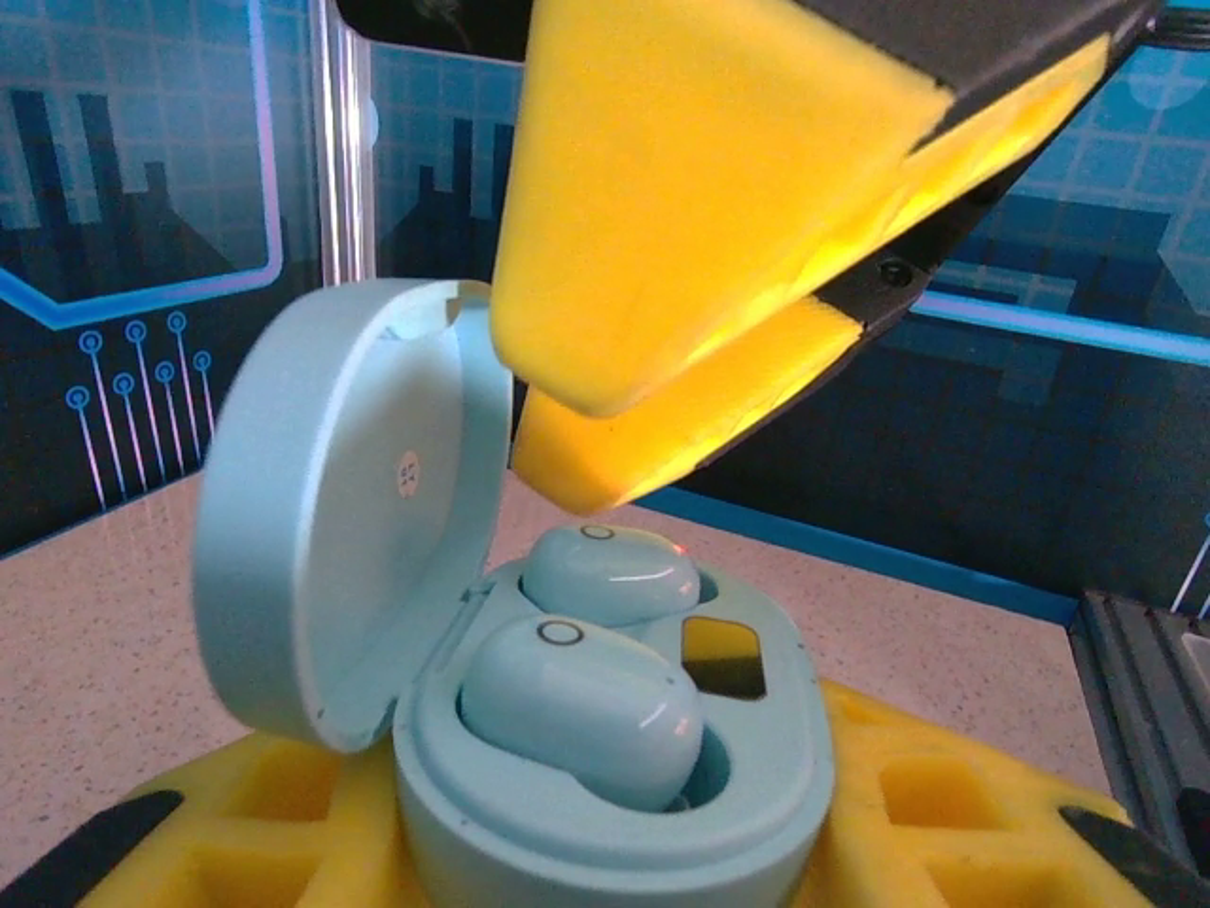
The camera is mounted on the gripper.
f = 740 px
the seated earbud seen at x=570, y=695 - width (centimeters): 1.2
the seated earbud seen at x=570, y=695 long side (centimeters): 1.9
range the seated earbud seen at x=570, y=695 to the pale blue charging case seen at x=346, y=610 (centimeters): 2.4
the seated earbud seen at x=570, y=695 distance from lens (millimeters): 55
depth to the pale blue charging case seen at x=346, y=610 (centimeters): 6.7
